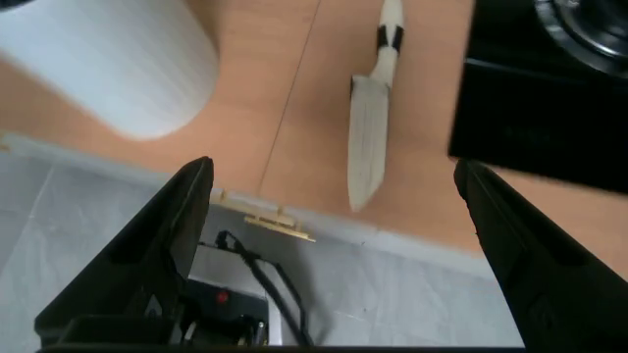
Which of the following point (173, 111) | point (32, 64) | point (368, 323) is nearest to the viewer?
point (32, 64)

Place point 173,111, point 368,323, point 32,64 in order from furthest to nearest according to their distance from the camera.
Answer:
1. point 368,323
2. point 173,111
3. point 32,64

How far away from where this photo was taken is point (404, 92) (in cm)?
40.4

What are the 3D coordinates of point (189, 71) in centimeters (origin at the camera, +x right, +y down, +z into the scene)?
(-13.4, -11.3, 35.0)

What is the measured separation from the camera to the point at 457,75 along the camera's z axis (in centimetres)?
40.8

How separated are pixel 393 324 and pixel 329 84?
3.070 feet

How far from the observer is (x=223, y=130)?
1.328 feet

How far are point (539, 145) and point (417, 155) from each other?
14.6 centimetres

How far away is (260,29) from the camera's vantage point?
44.0cm

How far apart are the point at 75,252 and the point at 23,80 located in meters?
1.092

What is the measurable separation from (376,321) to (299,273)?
12.03 inches

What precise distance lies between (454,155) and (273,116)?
0.227m

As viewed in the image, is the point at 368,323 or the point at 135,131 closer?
the point at 135,131

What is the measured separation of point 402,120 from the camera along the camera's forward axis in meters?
0.395

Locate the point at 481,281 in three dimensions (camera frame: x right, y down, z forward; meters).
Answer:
(0.569, 0.362, 1.065)

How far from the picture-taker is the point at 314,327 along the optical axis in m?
1.097

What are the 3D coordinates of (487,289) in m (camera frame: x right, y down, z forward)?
(0.585, 0.386, 1.059)

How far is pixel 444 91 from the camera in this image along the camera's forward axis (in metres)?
0.403

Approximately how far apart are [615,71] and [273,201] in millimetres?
451

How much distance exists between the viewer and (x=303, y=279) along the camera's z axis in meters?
1.134

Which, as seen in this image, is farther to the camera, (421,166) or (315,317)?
(315,317)

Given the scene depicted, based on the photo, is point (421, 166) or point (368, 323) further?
point (368, 323)

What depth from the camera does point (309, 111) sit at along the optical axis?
0.405m
